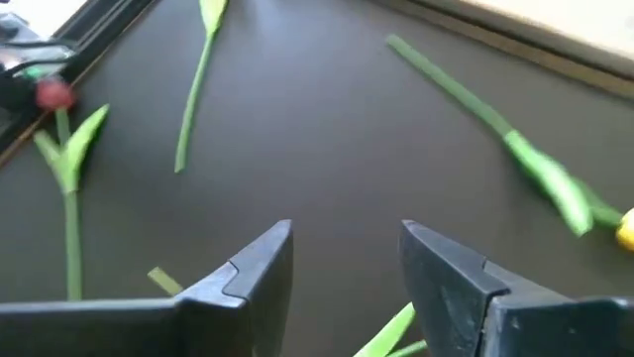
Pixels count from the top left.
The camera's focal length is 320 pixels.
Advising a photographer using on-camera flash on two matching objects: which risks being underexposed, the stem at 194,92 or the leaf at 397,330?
the stem
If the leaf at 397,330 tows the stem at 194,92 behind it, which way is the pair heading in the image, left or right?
right
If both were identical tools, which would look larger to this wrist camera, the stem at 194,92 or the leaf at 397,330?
the leaf
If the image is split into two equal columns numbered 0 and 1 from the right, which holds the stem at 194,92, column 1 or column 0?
column 1
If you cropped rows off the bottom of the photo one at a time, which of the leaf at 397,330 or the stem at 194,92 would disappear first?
the leaf
